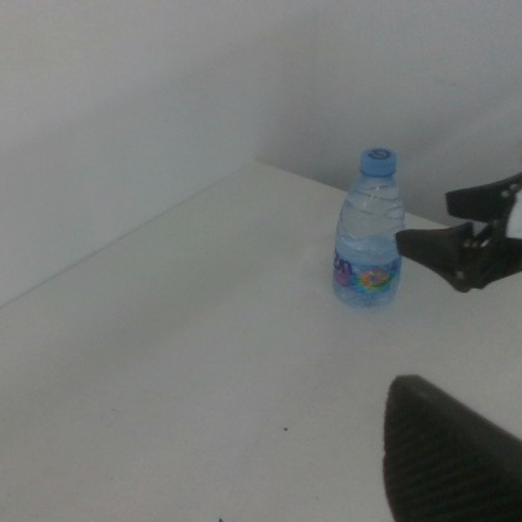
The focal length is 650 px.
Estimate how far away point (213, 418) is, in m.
0.573
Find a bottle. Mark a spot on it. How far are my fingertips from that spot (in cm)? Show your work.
Where the fingertips would meet: pixel (193, 421), depth ~ 11.9 cm
Bottle: pixel (366, 266), depth ~ 63.1 cm
Ahead = object depth - fingertip depth = 63.1 - 11.9 = 51.2 cm
Right of the fingertips ~ 18.2 cm
Down from the fingertips ~ -2.7 cm
Distance = sqrt(ahead**2 + right**2 + down**2) = sqrt(51.2**2 + 18.2**2 + (-2.7)**2) = 54.4 cm
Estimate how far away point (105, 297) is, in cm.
72.2
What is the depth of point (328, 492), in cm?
50.5
